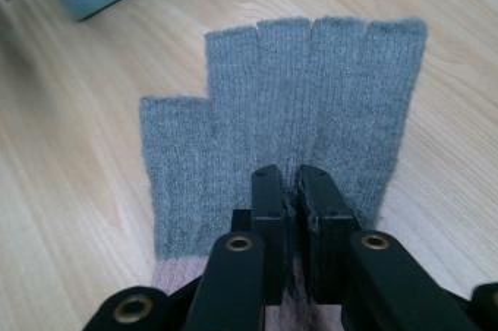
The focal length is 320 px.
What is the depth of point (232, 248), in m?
0.068
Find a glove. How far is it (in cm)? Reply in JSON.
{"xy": [281, 104], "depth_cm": 12.6}
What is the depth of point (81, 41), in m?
0.233
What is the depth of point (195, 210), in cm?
13.1
